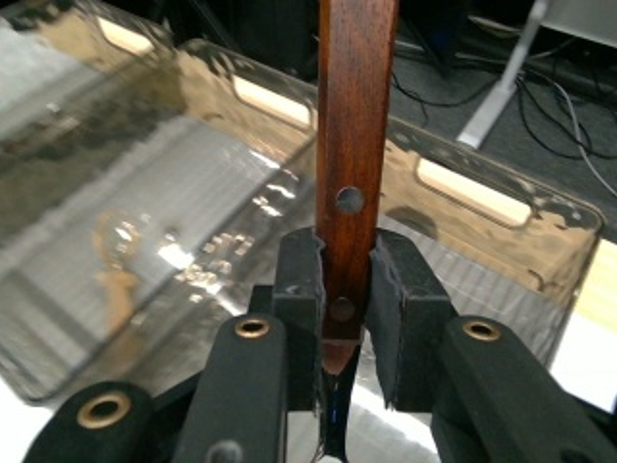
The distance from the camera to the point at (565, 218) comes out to 10 inches.
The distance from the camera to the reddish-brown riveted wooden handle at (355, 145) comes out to 3 inches.
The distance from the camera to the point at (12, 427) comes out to 10 inches.
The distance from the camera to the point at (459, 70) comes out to 61 inches.
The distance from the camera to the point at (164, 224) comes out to 13 inches.
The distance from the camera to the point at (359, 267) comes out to 4 inches.
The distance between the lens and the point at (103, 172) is 14 inches.
